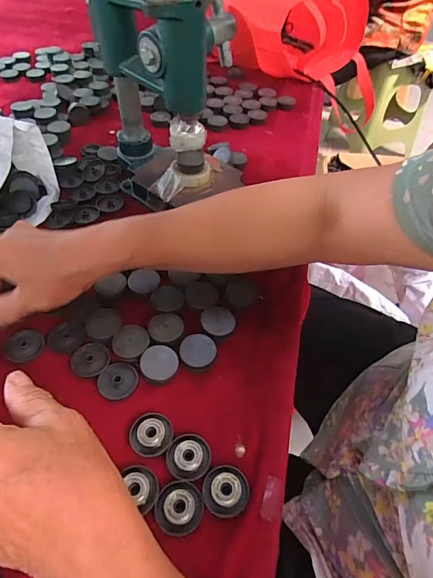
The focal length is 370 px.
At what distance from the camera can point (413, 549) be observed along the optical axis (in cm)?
24.9

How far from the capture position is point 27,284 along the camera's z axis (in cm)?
30.0

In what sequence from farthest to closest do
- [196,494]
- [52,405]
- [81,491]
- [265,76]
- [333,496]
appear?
[265,76] → [333,496] → [196,494] → [52,405] → [81,491]

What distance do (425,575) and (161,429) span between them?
0.199 meters

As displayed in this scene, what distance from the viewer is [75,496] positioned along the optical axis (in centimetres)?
18.5

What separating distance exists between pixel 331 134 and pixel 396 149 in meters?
0.336

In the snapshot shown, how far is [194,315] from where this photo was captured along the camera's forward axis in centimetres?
36.0

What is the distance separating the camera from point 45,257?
0.301m

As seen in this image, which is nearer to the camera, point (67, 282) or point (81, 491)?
point (81, 491)

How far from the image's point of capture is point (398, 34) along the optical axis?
1.333 m

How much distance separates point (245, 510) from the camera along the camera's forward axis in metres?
0.267

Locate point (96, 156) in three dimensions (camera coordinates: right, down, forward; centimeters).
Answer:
(-17.0, -18.8, 52.9)

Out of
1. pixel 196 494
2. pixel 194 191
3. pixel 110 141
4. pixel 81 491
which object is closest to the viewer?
pixel 81 491

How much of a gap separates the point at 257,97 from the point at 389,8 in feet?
3.401

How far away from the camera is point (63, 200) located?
18.51 inches

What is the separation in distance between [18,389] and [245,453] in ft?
0.571

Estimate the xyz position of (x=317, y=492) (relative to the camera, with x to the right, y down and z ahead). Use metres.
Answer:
(0.104, 0.209, 0.384)

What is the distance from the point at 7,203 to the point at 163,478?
363mm

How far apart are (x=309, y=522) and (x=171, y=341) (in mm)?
235

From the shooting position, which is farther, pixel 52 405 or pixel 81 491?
pixel 52 405

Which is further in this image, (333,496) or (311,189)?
(333,496)

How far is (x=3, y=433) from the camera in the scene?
0.190 m

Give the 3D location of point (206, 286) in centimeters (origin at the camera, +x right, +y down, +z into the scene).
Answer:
(-1.0, -0.3, 38.3)
